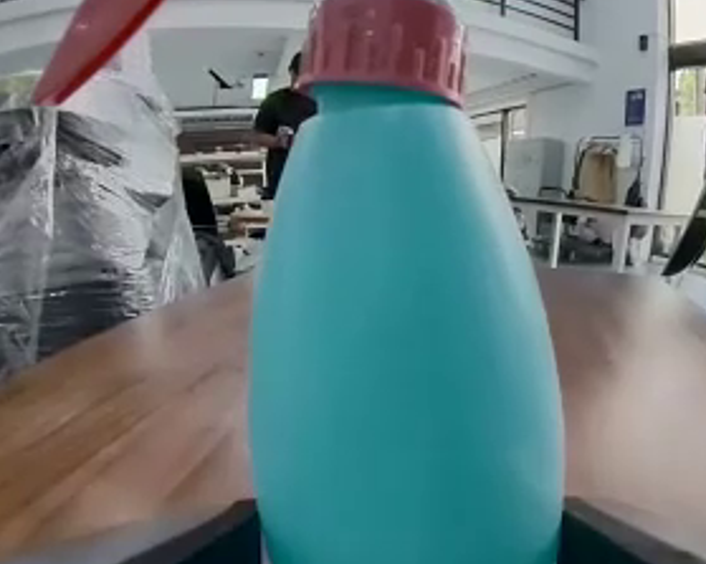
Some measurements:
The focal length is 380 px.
**Question:** is there a spray bottle here
Yes or no?
**Answer:** Yes

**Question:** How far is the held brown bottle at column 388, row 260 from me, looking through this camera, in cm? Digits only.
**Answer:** Not visible

